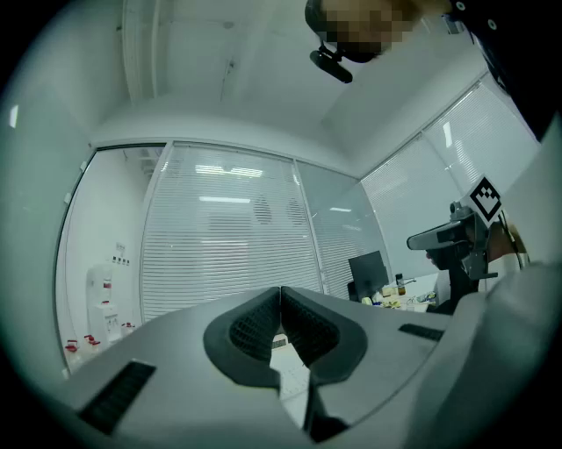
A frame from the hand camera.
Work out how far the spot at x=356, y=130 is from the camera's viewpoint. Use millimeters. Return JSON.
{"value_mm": 2033}
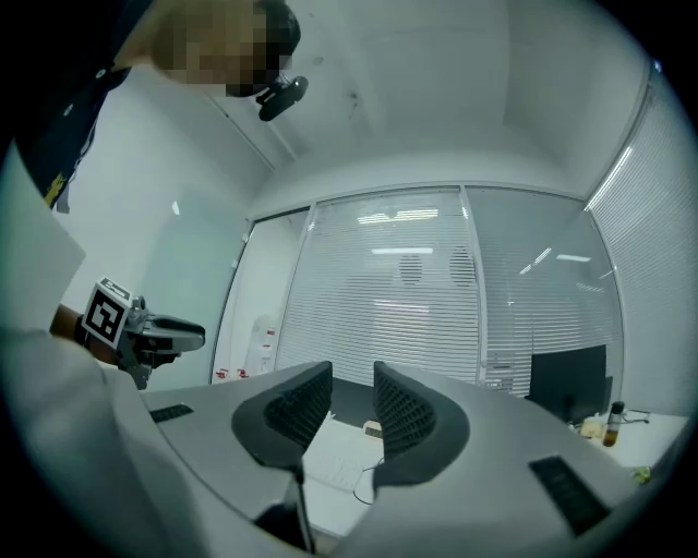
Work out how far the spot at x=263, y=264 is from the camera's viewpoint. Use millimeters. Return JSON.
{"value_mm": 1703}
